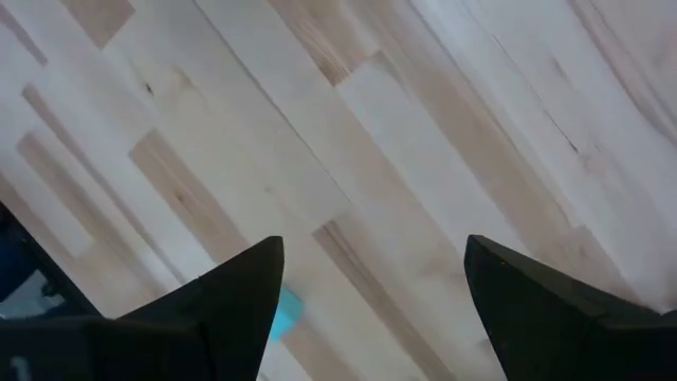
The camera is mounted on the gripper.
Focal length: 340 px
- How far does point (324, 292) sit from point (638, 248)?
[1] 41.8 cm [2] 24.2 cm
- 2
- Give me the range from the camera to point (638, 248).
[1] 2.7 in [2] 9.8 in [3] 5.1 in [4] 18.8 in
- 2
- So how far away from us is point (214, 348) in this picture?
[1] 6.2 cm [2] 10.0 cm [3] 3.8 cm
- 1
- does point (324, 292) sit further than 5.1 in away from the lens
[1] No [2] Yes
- 2
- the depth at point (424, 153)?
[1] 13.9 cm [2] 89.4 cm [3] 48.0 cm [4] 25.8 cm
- 4
